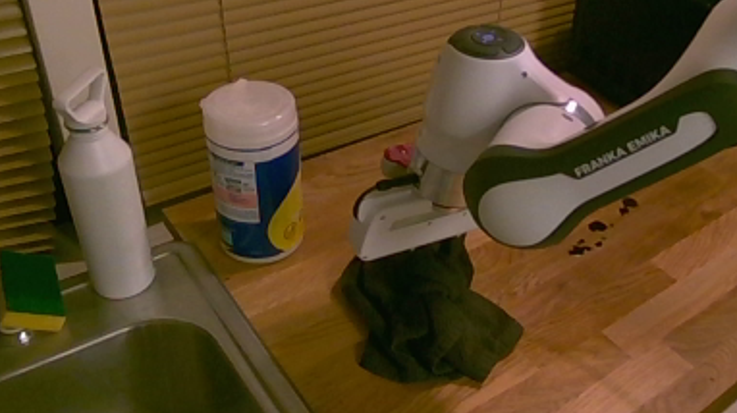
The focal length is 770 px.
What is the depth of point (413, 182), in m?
0.778
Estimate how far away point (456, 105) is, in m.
0.705
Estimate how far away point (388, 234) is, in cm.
79.2
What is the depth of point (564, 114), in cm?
69.4
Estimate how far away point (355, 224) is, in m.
0.795
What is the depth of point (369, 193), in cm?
76.1
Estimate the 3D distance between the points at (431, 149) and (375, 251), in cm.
13.2
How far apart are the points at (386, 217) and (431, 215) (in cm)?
6.0
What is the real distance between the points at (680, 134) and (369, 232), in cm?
34.1
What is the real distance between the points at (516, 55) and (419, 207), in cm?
19.8
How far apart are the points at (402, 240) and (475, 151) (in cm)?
14.1
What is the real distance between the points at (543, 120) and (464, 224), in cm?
21.4
